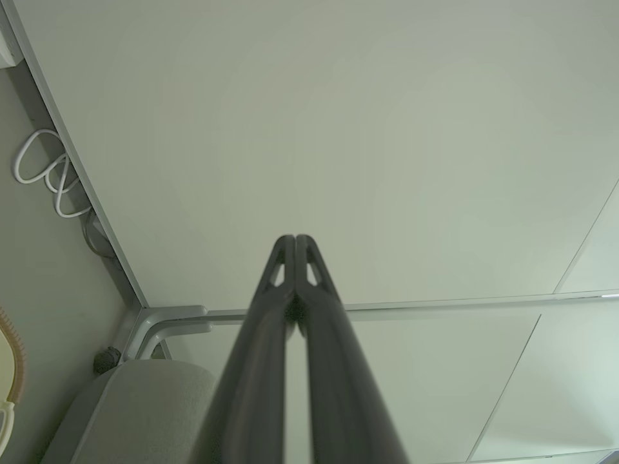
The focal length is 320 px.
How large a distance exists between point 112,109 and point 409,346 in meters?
1.001

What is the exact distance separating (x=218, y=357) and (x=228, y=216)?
1.856 feet

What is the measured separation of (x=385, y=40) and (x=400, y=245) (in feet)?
1.488

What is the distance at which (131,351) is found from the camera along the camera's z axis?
803 mm

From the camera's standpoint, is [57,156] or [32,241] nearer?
[32,241]

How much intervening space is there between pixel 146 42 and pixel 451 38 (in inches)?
20.33

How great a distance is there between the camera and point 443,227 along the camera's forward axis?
2.478 ft

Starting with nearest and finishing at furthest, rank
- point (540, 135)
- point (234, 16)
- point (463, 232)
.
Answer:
point (234, 16) → point (540, 135) → point (463, 232)

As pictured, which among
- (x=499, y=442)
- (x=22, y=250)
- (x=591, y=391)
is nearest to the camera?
(x=22, y=250)

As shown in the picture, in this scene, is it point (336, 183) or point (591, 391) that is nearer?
point (336, 183)

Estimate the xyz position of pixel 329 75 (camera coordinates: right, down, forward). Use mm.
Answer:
(34, -278, 549)

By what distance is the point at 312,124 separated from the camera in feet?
1.967

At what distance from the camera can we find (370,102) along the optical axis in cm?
57.8

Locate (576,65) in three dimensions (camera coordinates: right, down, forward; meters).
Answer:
(0.483, -0.302, 0.548)

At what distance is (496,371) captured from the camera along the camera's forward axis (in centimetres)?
109.3

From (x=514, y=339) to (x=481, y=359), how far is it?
127 millimetres

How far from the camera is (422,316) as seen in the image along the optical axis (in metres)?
0.924

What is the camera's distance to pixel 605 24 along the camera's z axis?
1.668 feet

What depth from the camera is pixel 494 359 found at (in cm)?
104.7

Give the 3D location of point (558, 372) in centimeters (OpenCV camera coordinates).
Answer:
(86.8, 49.0, 109.3)

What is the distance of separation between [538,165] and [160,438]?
2.984ft

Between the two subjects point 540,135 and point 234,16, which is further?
point 540,135

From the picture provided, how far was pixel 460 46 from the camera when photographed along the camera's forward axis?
1.735 ft
